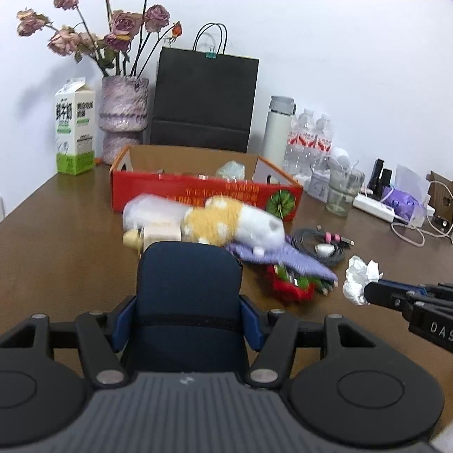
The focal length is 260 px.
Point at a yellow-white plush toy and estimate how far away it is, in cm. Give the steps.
Location: (225, 219)
Endpoints: (185, 214), (284, 234)
Apparent size = sqrt((284 - 185)^2 + (234 - 214)^2) = 101 px
True size: about 12.9 cm
Depth = focal length * true size / apparent size = 260 * 12.9 / 101 = 33.2 cm
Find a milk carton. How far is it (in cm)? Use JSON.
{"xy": [76, 97], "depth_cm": 48.4}
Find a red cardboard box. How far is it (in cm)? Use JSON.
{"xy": [190, 186], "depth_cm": 40.4}
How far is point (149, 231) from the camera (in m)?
0.298
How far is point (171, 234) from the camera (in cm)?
30.0
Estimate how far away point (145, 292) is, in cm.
12.2
